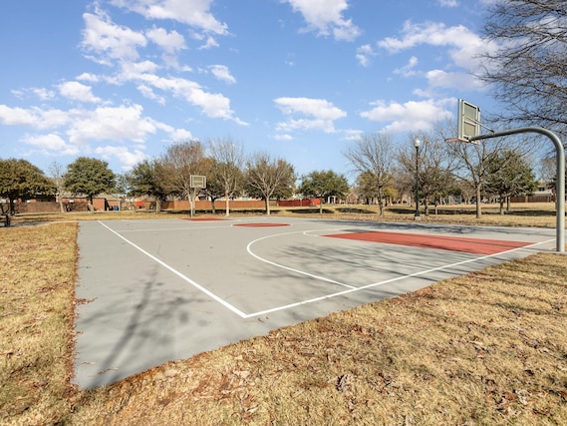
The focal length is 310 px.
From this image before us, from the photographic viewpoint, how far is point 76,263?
8.53 m

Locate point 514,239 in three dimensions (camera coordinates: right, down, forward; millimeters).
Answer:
(9544, 1111, 12257)

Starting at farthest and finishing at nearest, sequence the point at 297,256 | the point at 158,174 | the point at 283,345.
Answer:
the point at 158,174 > the point at 297,256 > the point at 283,345

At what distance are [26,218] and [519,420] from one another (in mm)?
41424

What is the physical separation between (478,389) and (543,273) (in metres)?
5.49

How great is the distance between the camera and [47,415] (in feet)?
8.00

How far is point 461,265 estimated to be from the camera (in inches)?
298

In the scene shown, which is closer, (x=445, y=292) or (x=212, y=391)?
(x=212, y=391)

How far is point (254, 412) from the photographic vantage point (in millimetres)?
2374

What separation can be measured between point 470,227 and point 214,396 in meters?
20.3

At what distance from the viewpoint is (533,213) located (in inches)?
1356

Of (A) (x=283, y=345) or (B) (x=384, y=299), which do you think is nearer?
(A) (x=283, y=345)

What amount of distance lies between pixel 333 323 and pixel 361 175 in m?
34.7

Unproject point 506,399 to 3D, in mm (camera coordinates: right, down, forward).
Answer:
(1825, 1522, 2429)

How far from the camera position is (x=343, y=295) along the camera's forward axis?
17.4ft

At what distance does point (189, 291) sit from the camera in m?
5.69

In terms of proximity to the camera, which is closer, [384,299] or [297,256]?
[384,299]

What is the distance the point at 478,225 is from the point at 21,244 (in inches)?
969

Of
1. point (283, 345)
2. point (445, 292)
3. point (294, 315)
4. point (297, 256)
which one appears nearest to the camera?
point (283, 345)

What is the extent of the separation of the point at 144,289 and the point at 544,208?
56387mm

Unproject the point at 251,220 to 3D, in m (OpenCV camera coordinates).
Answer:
(-2.97, 0.75, 28.87)

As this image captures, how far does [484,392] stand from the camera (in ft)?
8.26

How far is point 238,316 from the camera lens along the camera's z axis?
4.42 m
